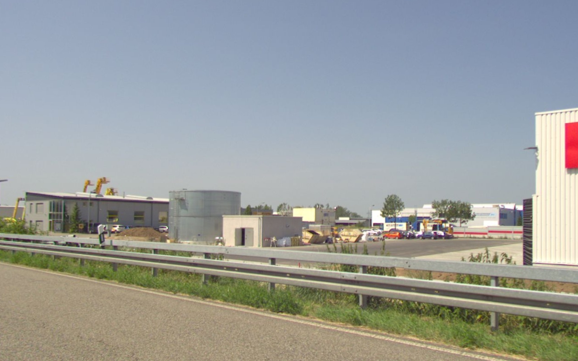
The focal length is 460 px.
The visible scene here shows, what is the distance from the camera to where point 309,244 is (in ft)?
222

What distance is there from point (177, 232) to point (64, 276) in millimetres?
54549

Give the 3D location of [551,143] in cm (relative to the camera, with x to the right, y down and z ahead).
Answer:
(1302, -176, 2279)

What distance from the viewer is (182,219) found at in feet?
212

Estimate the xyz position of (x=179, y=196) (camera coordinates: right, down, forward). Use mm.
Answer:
(-15299, 2294, 64527)

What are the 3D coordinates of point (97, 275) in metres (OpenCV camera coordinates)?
(-4.58, 2.24, 10.95)

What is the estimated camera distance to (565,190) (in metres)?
22.2

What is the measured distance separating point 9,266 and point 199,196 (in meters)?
50.0

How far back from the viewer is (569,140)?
72.7 feet

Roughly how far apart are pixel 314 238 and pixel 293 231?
5.83 meters

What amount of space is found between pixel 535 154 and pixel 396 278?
18.5m

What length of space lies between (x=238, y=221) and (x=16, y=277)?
48.4 metres

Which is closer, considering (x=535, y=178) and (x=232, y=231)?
(x=535, y=178)

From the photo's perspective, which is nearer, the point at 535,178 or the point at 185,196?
the point at 535,178

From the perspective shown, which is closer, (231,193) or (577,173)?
(577,173)

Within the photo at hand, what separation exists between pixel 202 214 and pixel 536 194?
4833cm

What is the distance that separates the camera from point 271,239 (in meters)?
58.9

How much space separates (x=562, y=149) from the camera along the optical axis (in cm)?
2243

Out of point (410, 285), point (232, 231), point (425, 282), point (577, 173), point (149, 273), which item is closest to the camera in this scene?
point (425, 282)

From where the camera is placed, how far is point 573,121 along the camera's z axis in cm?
2224

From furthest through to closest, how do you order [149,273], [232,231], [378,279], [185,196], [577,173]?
[185,196] > [232,231] > [577,173] > [149,273] > [378,279]

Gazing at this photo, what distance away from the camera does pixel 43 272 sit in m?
12.7

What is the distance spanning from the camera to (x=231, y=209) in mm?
66526
